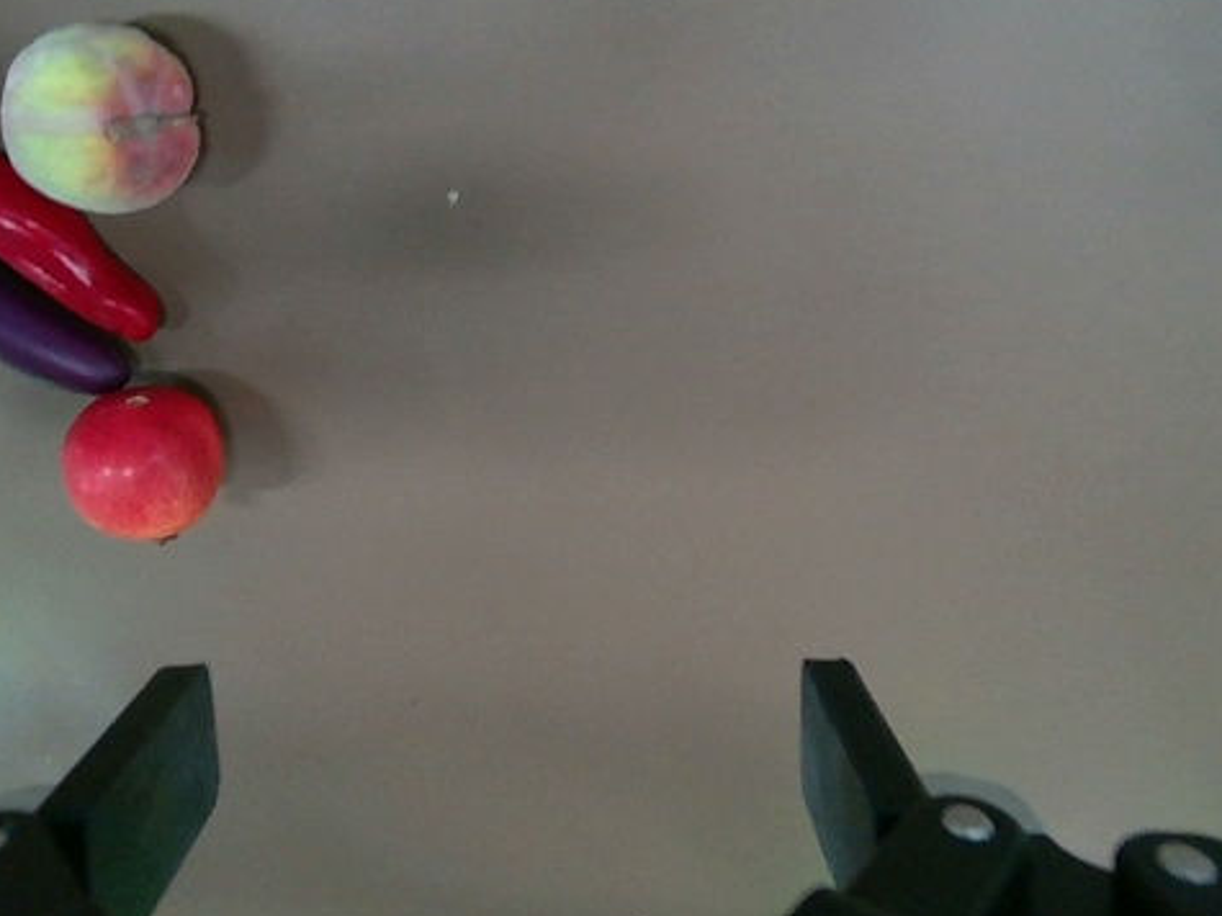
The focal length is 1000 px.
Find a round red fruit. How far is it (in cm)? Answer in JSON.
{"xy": [142, 459], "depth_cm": 48.9}
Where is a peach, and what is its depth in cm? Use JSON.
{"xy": [101, 129], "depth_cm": 38.9}
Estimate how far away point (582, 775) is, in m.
0.610
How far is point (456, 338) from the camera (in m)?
0.479
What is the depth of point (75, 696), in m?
0.685
